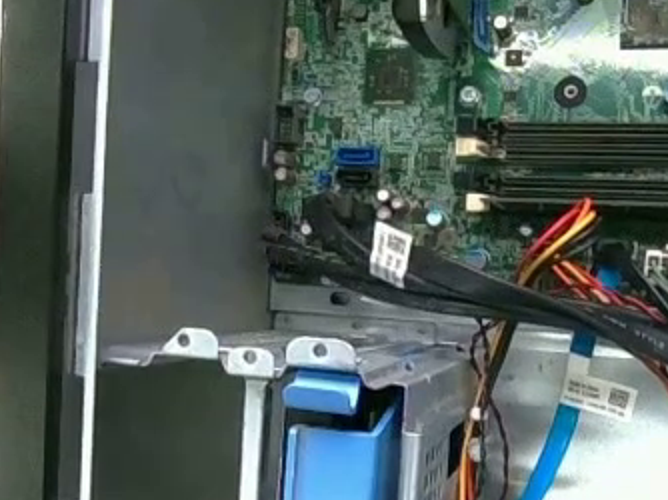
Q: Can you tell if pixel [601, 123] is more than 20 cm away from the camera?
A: Yep.
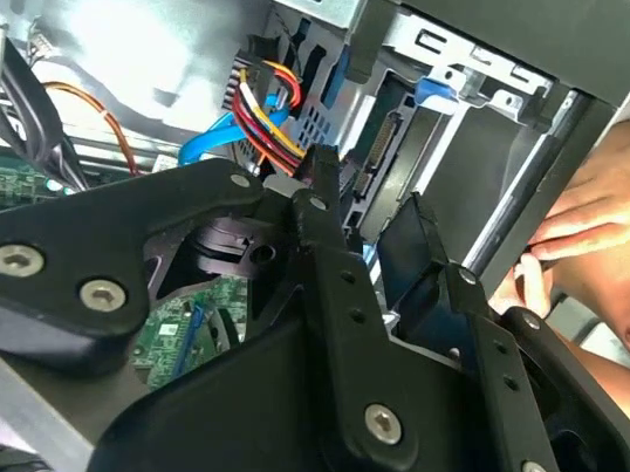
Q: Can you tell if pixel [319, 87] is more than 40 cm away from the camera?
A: Nope.
